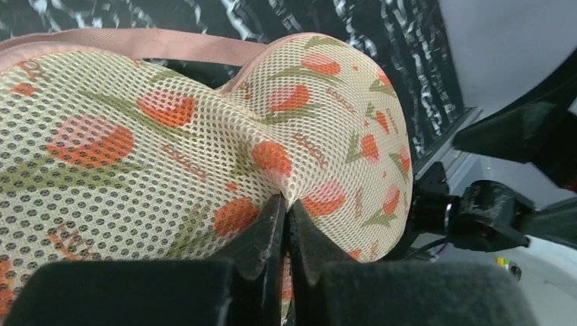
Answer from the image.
which farther the spot at (278, 237) or the spot at (466, 205) - The spot at (466, 205)
depth reading for the spot at (391, 214) - 8.8 inches
direct distance the spot at (466, 205)–the spot at (278, 237) - 15.8 inches
the spot at (256, 201) distance from lens - 5.4 inches
the spot at (298, 260) z-depth - 3.1 inches
distance from camera to the spot at (422, 11) - 20.4 inches
